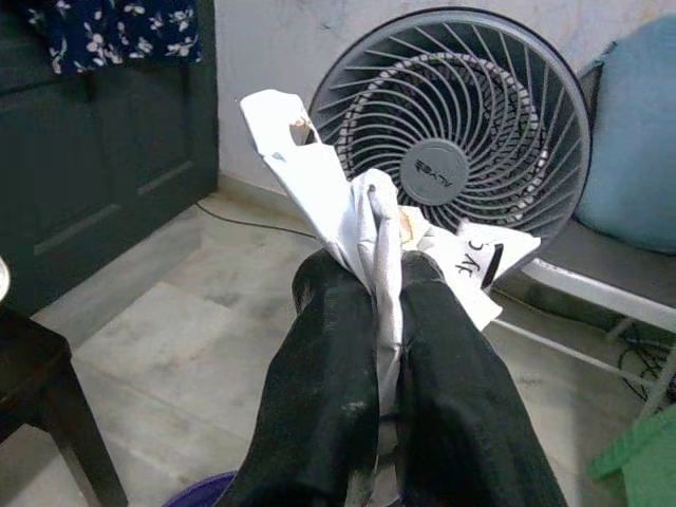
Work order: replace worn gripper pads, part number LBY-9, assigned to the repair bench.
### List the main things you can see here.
Fan, white crumpled item, black gripper fingers, dark door, floral cloth, blue cushion, dark stool, metal-framed seat, cables, green item

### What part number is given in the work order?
The part number given is LBY-9.

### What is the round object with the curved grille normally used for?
It is a fan, normally used to move air and keep people cool.

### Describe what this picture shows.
A black gripper holds a crumpled white wrapper-like item above a pale tiled floor, with a grey fan, a dark door and a seat with a blue cushion behind it.

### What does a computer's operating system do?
It manages the computer's hardware and lets other programs run on it.

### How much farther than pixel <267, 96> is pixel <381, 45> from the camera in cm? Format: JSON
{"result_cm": 26.2}

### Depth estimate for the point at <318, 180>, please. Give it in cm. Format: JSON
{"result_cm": 8.4}

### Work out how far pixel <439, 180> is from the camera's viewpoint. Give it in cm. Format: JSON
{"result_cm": 38.2}

